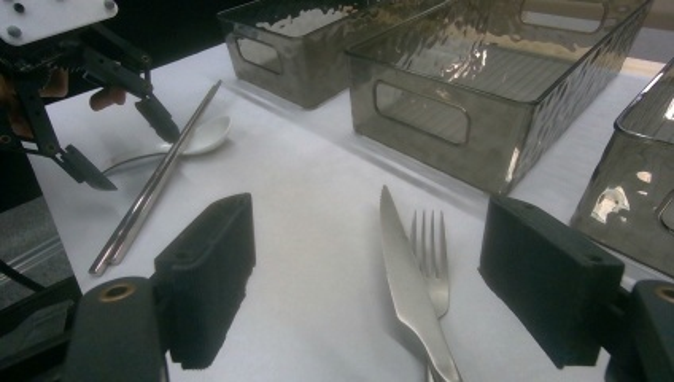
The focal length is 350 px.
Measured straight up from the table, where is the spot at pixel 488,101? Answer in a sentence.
Measured up from the table, the spot at pixel 488,101 is at 0.073m.

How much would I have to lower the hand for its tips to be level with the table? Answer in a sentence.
The tool tip's height over the table is 0.101m.

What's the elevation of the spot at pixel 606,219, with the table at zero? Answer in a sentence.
The spot at pixel 606,219 is 0.022m above the table.

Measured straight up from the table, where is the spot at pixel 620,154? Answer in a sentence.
Measured up from the table, the spot at pixel 620,154 is at 0.065m.

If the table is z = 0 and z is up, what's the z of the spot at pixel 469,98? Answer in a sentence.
Relative to the table, the height of the spot at pixel 469,98 is 0.071m.

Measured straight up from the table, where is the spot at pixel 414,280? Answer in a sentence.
The spot at pixel 414,280 is 0.015m above the table.

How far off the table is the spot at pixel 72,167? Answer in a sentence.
The spot at pixel 72,167 is 0.049m above the table.

